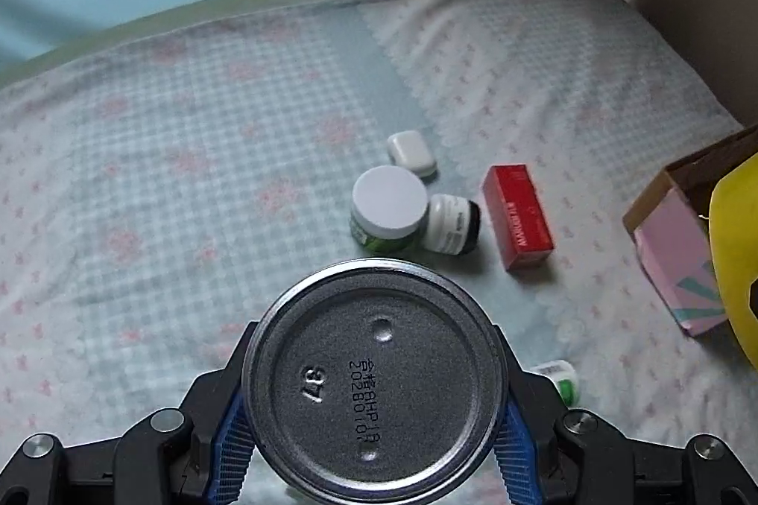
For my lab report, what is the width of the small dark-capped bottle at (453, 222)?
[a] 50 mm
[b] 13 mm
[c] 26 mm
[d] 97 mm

a

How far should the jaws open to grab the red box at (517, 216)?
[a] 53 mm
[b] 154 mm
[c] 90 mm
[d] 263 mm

a

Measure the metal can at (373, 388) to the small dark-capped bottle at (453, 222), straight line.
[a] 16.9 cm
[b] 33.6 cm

b

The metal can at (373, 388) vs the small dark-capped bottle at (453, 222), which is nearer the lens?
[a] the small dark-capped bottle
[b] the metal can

b

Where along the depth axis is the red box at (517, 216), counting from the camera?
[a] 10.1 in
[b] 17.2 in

b

